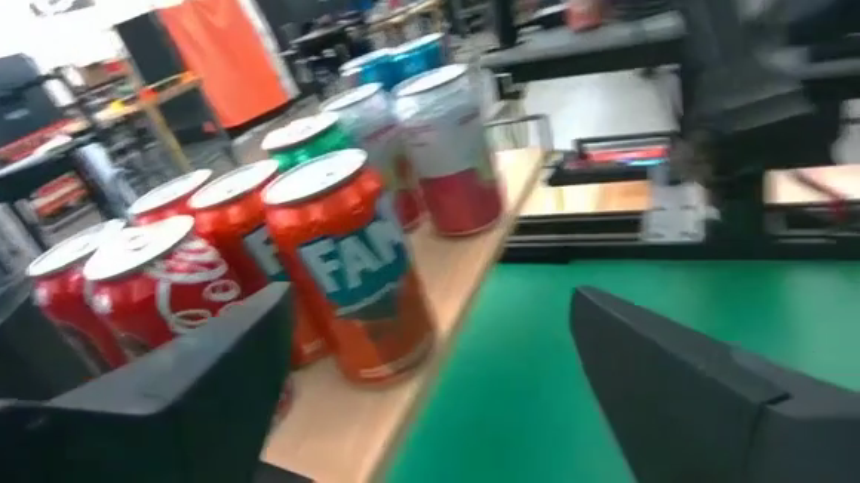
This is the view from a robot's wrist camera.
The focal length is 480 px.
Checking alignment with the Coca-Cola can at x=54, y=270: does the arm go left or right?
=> Left.
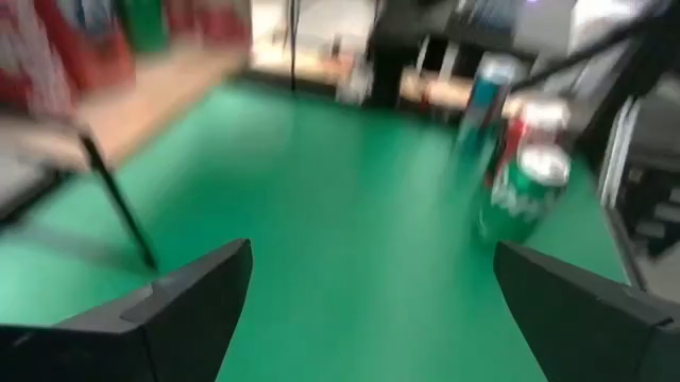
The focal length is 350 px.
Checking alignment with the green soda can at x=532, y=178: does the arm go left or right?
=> Right.
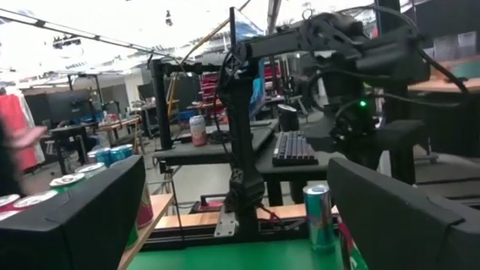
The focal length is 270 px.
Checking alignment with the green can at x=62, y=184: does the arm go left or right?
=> Left.
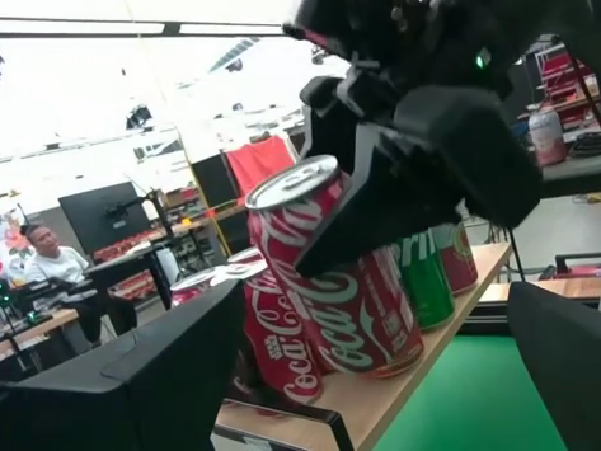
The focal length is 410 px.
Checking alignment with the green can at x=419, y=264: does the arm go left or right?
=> Right.
